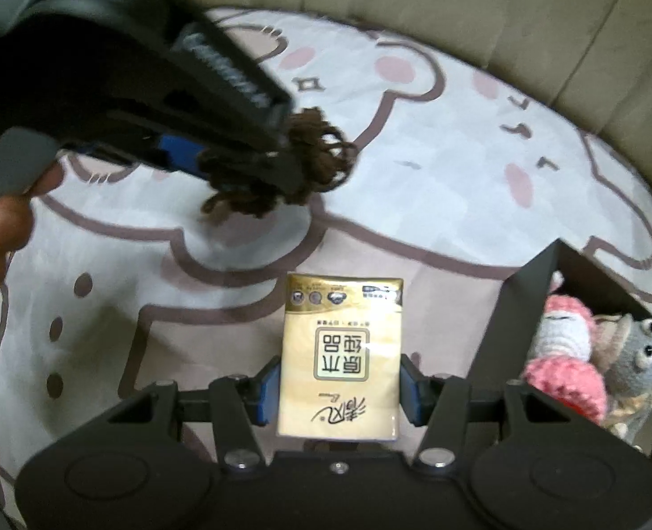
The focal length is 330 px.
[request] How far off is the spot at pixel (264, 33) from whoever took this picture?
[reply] 0.327 m
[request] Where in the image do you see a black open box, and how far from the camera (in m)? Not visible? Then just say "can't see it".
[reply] (527, 310), 0.158 m
